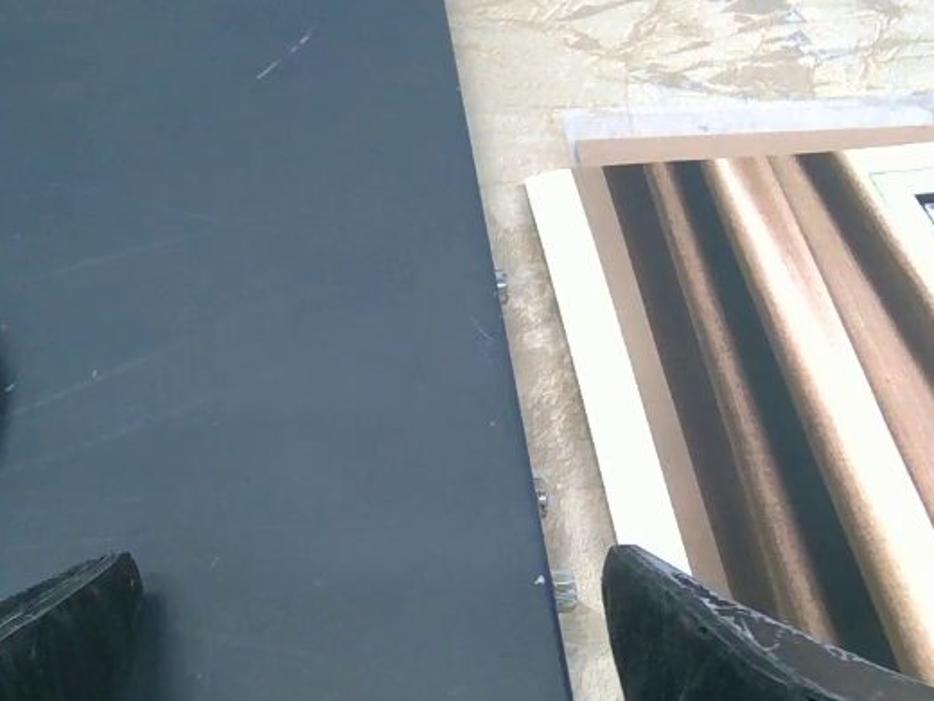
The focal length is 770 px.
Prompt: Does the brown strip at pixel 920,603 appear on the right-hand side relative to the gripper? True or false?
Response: True

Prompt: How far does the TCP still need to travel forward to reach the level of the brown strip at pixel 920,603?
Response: 1.4 centimetres

